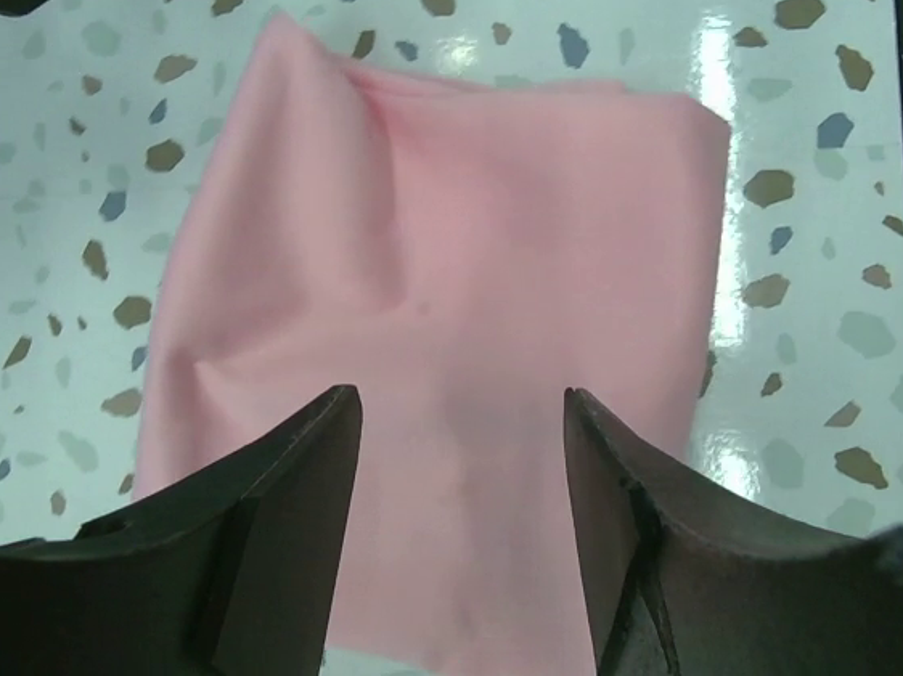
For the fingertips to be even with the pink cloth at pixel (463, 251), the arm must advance 89 mm.
